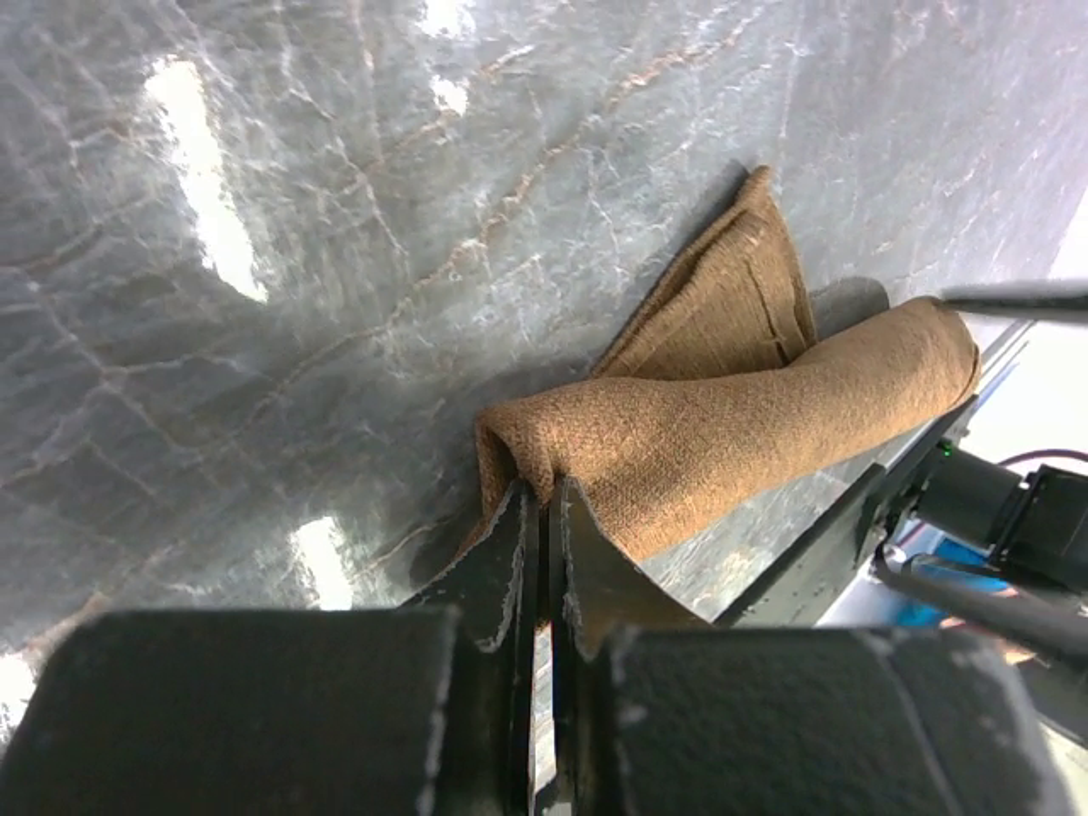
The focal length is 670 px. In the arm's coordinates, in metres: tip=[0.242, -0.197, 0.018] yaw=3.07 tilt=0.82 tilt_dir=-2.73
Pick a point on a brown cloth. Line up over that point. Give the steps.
Brown cloth: at (716, 400)
Where the gripper would land: (503, 466)
Gap right in the image ≈ 0.059 m
Gap up in the image ≈ 0.003 m
Image right, in the arm's axes = (cos(yaw), sin(yaw)) = (cos(3.07), sin(3.07)) = (-0.997, 0.072)
Image up, in the arm's axes = (-sin(yaw), cos(yaw)) = (-0.072, -0.997)
Move = gap right * image right + gap up * image up = 0.059 * (-0.997, 0.072) + 0.003 * (-0.072, -0.997) = (-0.059, 0.001) m
Target = tip + move = (0.242, -0.197) + (-0.059, 0.001) = (0.183, -0.196) m
Length of the move = sqrt((-0.059)^2 + 0.001^2) = 0.059 m
Lined up already (within 0.02 m)? 0.059 >= 0.02, so no
